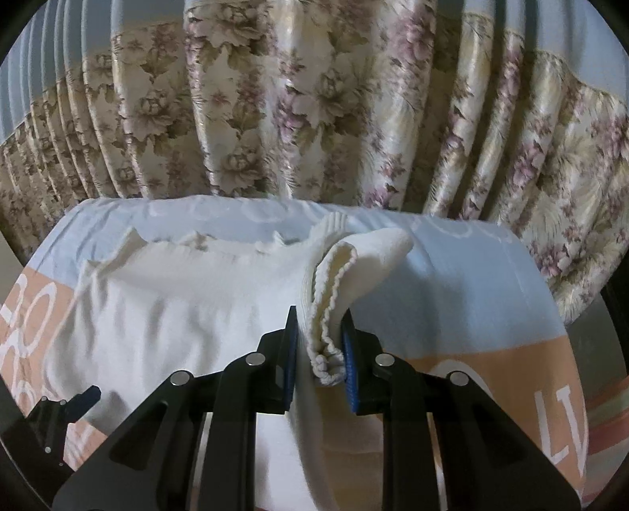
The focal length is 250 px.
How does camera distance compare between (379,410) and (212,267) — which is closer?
(379,410)

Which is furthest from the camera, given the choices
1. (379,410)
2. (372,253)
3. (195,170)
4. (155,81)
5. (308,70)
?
(195,170)

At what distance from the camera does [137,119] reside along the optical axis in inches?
16.52

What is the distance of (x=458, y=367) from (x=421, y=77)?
45.2 centimetres

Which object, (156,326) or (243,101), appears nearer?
(156,326)

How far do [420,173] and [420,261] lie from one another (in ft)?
1.093

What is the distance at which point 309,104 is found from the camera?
0.399 meters

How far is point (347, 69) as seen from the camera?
40.7 cm

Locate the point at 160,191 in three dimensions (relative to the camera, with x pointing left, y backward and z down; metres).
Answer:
(0.438, -0.583, -0.181)

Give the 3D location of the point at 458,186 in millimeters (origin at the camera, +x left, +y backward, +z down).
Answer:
(-321, -467, -152)

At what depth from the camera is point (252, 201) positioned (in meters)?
0.395

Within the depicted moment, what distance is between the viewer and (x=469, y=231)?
1.154 ft

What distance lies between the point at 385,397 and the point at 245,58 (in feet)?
2.056

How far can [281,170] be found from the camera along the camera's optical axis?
0.521m

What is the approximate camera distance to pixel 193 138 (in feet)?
1.919

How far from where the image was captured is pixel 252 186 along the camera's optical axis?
65.7 centimetres

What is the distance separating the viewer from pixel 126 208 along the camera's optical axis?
0.384 m

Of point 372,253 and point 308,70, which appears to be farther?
point 308,70

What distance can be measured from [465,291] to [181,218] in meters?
0.437

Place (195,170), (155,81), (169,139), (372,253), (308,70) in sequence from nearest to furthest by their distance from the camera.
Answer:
1. (372,253)
2. (308,70)
3. (155,81)
4. (169,139)
5. (195,170)

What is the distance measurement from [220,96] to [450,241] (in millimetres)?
552

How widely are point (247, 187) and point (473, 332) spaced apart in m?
0.625

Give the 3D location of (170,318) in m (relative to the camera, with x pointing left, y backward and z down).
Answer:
(0.155, -0.227, 0.068)
